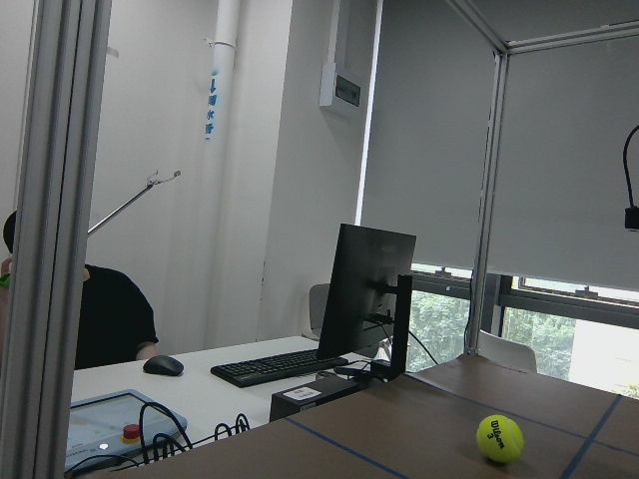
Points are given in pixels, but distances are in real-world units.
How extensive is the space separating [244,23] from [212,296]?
1552 mm

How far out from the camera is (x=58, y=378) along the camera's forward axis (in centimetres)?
48.8

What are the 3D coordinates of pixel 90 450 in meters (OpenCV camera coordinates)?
(-0.413, 0.377, 0.831)

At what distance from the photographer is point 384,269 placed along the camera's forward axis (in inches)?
50.58

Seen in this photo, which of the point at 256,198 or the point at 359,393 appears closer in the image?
the point at 359,393

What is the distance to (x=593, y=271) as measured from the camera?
2.338 meters

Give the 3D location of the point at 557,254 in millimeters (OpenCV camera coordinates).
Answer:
(1246, 71, 2425)

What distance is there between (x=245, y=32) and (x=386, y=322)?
2.020 metres

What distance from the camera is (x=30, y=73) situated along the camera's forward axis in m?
0.481

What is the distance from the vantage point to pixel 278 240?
98.20 inches

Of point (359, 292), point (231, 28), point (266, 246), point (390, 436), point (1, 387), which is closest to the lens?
point (1, 387)

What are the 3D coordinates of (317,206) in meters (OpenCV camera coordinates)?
(-0.015, -0.209, 2.738)

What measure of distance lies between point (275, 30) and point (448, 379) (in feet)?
6.815

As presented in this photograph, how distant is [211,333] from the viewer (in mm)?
2562

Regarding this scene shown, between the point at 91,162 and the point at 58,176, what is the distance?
0.039m

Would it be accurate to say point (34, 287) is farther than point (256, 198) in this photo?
No

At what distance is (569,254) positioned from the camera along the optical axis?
2.399 meters

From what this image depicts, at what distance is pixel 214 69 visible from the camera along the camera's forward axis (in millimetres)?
2611

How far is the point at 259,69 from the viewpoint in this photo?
2552 mm

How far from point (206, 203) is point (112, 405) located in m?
1.633

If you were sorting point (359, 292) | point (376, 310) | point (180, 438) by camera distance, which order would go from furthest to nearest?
point (376, 310) > point (359, 292) > point (180, 438)

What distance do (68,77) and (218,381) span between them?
1.036 metres

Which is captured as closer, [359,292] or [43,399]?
[43,399]
